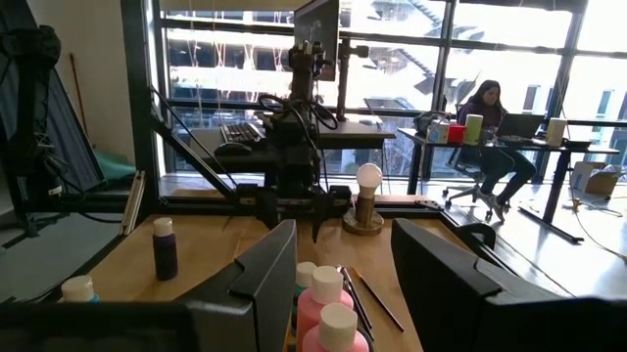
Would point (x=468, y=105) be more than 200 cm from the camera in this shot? yep
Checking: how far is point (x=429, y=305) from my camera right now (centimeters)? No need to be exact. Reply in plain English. Along the camera's viewing axis, point (x=429, y=305) is 8 cm out.
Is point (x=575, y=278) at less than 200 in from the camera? yep
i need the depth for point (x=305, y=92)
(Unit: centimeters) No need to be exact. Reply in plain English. Point (x=305, y=92) lies at roughly 65 cm from the camera.
